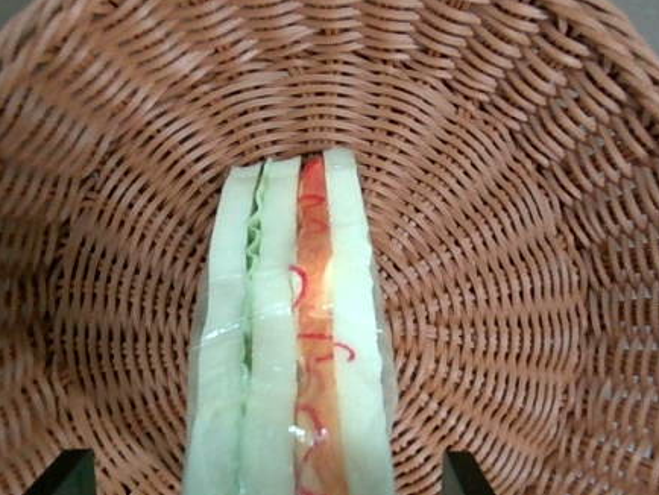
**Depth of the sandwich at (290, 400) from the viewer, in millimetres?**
147 mm

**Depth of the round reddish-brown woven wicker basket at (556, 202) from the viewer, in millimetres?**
243 mm

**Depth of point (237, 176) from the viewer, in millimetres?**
214 mm

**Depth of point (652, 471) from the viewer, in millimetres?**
212 mm

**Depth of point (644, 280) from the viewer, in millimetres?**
223 mm

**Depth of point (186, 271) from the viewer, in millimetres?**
230 mm

